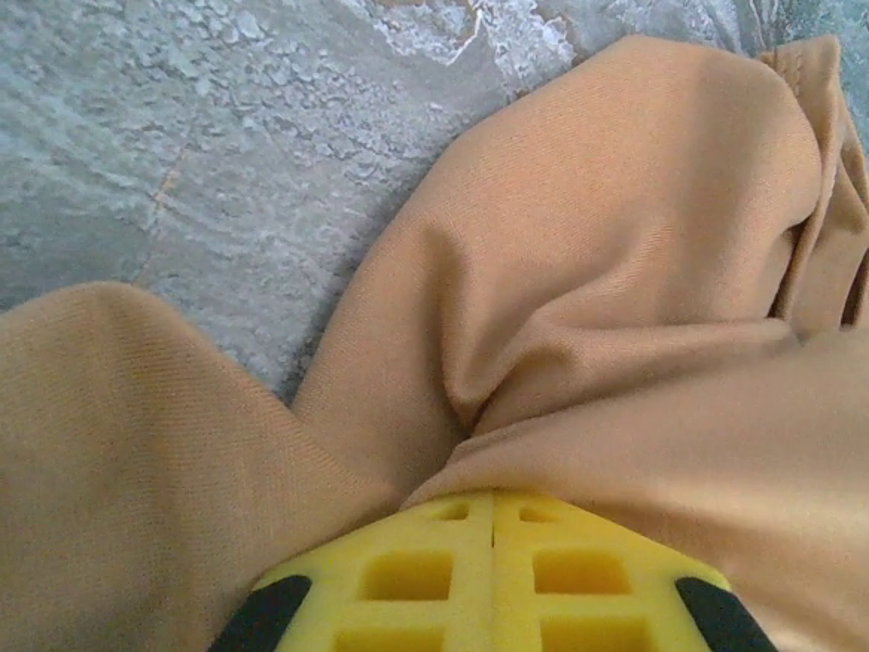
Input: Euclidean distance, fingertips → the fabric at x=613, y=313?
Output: 1.7 inches.
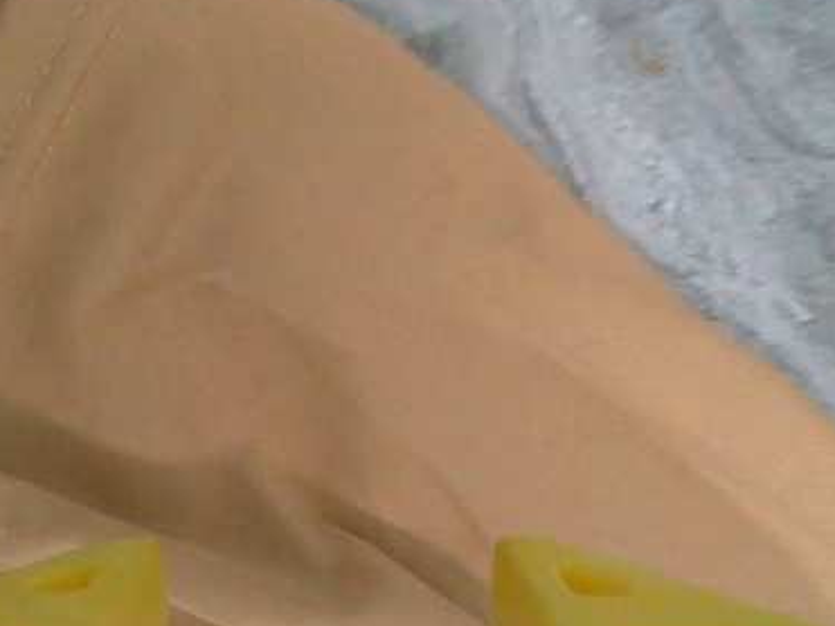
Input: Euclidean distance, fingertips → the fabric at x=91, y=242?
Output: 3.4 inches.
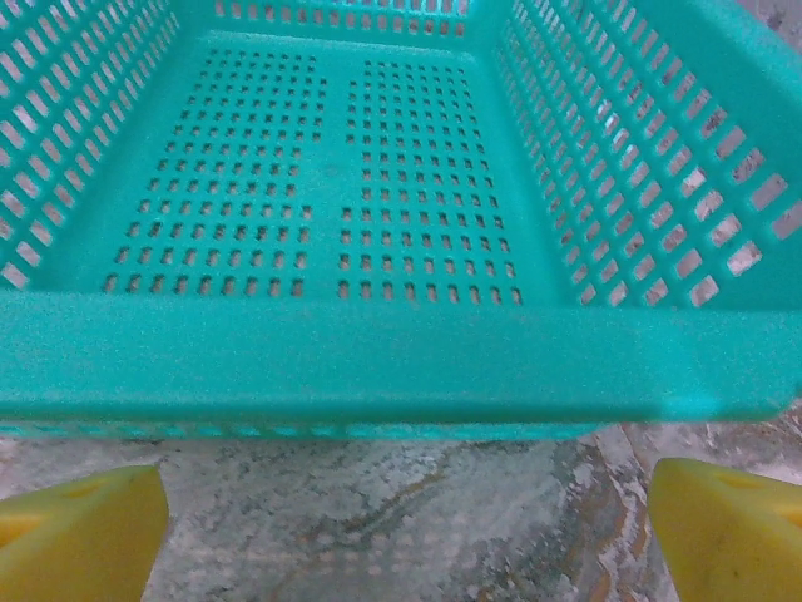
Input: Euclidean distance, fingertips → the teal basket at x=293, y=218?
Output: 6.0 inches.
